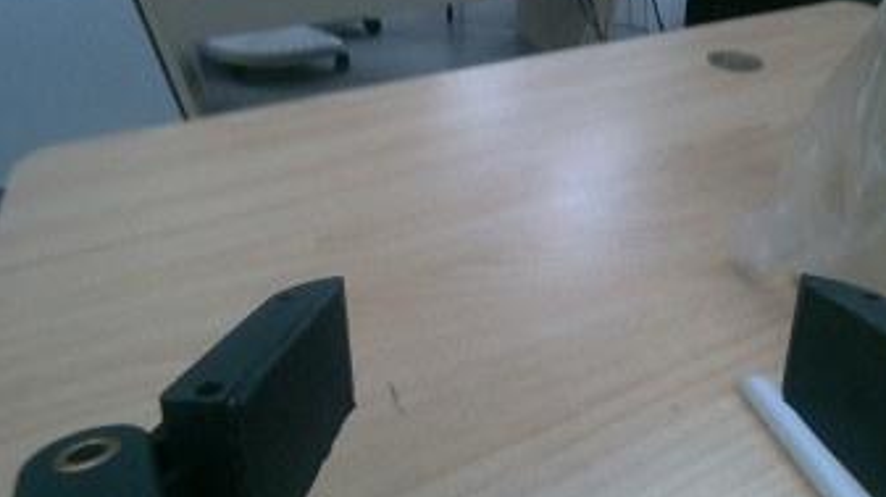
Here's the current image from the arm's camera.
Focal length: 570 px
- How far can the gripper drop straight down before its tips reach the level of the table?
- 11.6 centimeters
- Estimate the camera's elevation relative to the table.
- 19.7 centimeters
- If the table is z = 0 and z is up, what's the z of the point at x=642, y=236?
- 0.0 centimeters
